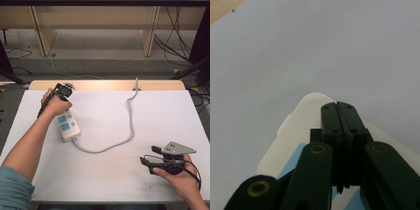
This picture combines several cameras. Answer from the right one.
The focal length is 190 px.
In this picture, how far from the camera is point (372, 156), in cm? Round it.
I'd say 6 cm.

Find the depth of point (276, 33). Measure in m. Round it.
I'd estimate 0.16 m.

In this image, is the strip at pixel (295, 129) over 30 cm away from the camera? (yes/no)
No

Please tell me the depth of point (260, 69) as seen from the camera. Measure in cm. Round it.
Roughly 16 cm.

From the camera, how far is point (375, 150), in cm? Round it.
Close to 7 cm.

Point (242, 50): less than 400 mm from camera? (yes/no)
Yes

